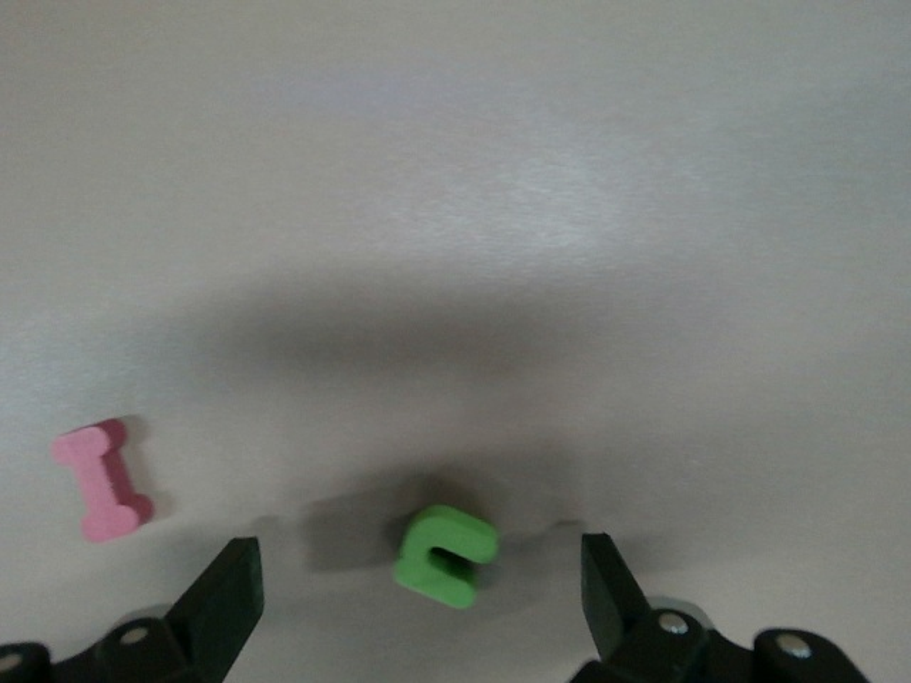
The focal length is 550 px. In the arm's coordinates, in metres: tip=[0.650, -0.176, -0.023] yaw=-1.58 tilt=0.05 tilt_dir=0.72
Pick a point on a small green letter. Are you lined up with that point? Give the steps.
Small green letter: at (443, 555)
Going straight down, the gripper lands at: (422, 544)
Error right in the picture ≈ 0.007 m
Error up in the picture ≈ 0.001 m
Picture right, in the arm's axes = (cos(yaw), sin(yaw)) = (cos(-1.58), sin(-1.58)) = (-0.009, -1.000)
Picture up, in the arm's axes = (-sin(yaw), cos(yaw)) = (1.000, -0.009)
Move = error right * picture right + error up * picture up = 0.007 * (-0.009, -1.000) + 0.001 * (1.000, -0.009) = (0.001, -0.007) m
Goal = tip + move = (0.650, -0.176) + (0.001, -0.007) = (0.651, -0.183) m
Distance to move = sqrt(0.001^2 + (-0.007)^2) = 0.007 m
Lined up (within 0.02 m)? 0.007 < 0.02, so yes
